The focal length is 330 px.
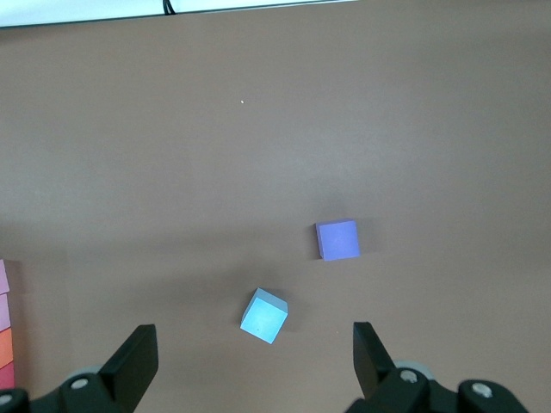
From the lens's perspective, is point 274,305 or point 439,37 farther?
point 439,37

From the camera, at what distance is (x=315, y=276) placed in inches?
23.94

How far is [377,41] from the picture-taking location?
0.59m

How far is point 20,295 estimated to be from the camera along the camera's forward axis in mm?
608

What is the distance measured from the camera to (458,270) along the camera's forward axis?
1.995 feet

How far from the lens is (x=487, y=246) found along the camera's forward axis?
606 millimetres

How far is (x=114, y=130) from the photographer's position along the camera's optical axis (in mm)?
596

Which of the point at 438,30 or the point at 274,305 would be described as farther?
the point at 438,30

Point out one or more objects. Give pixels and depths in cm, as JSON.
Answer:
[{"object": "loose light blue block", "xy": [263, 316], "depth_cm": 55.2}]

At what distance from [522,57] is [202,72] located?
0.57m

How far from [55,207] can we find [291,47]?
51.5 cm

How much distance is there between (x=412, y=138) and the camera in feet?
1.96

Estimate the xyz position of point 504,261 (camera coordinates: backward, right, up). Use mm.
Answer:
(-607, 418, -98)

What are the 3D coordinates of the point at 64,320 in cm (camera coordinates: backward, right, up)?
(-61.0, -39.5, -20.8)

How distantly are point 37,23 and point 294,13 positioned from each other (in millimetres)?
457

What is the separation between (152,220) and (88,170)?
0.483 feet

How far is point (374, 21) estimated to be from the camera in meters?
0.59
